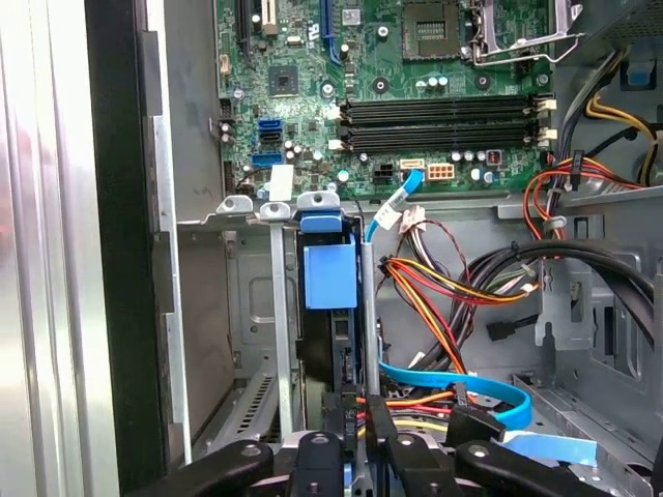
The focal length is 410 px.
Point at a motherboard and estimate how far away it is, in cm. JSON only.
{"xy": [355, 92], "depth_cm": 30.2}
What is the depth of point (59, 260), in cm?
33.2
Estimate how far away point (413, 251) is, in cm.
29.7
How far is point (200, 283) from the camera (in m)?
0.26
